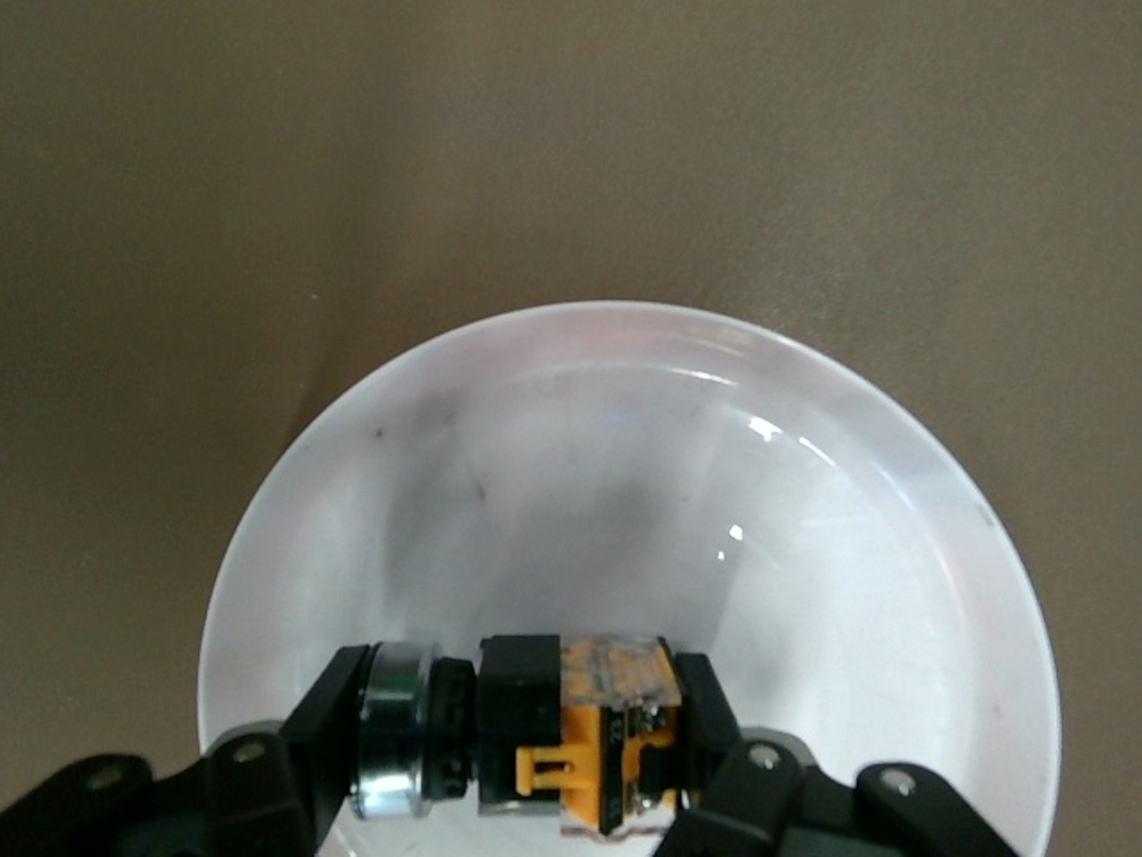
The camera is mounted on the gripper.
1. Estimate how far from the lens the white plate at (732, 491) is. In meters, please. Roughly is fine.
0.16 m.
